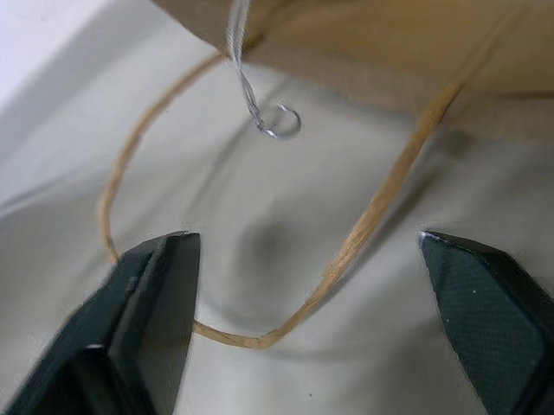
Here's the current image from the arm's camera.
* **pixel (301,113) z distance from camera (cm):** 14
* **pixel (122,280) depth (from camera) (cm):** 7
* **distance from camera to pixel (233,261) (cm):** 13
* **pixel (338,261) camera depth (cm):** 11
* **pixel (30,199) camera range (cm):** 20
